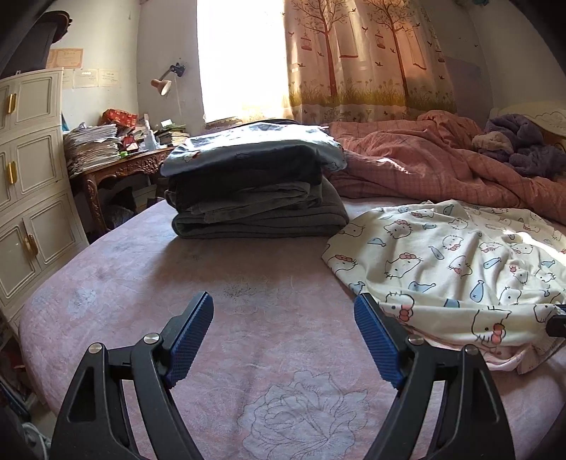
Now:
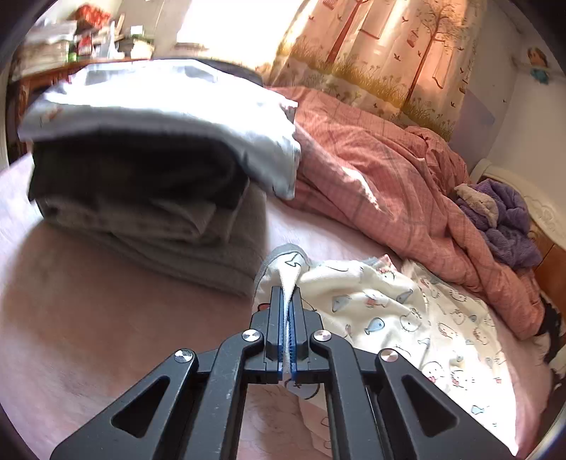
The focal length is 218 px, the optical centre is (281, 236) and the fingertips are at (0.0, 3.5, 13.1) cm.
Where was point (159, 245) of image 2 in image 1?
[283, 215]
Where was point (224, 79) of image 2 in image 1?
[283, 126]
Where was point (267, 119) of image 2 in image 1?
[317, 136]
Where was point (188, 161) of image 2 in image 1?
[291, 159]
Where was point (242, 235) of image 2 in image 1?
[329, 201]
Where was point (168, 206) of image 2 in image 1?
[287, 186]
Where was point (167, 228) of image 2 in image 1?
[289, 197]
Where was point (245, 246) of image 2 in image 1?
[334, 205]
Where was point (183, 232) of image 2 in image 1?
[298, 197]
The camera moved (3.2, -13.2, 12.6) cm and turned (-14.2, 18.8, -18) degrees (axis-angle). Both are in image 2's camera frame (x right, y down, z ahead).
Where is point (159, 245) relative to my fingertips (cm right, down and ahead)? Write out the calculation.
Same point in image 1: (283, 215)
Lens distortion: large, but it mostly cancels out here
Corrected for the turn = (283, 215) rotated by (14.2, -18.8, 18) degrees = (224, 146)
Parallax in y = 146 - 245 = -99 px
Pixels from centre = 146 - 236 = -90 px
Depth = (focal length * move down - pixels from centre * move ahead) / parallax = (218 * (-13.2) - (-90) * 12.6) / (-99) = (-2877.6 - (-1134)) / (-99) = -1743.6 / (-99) = 17.6 cm
Right of the camera ~ -11.1 cm
Down from the camera ~ 0.8 cm
From the fingertips = (right, down, depth) - fingertips = (-11.1, 0.8, 17.6) - (0.0, 3.5, 13.1) = (-11.1, -2.7, 4.5) cm
Is that point where the fingertips would close? no
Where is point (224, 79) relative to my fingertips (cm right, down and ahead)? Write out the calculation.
Same point in image 1: (283, 126)
Lens distortion: too large to triangulate
Depth by eye ~ 18.6 cm
Right of the camera ~ -6.3 cm
Down from the camera ~ -17.1 cm
From the fingertips = (right, down, depth) - fingertips = (-6.3, -17.1, 18.6) - (0.0, 3.5, 13.1) = (-6.3, -20.6, 5.5) cm
Is that point where the fingertips would close? no
